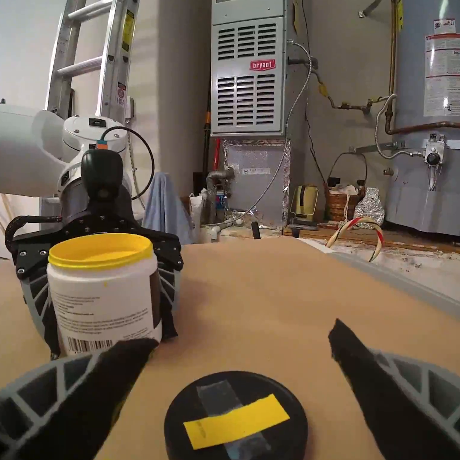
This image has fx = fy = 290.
### How wide do my fingers need to spread to hold the yellow tape strip @ column 209, row 431 (m)?
0.014 m

### At what distance from the camera does the paint jar appear (m)?
0.158 m

### Report the longest visible dimension of the yellow tape strip @ column 209, row 431. Give it in m.
0.050 m

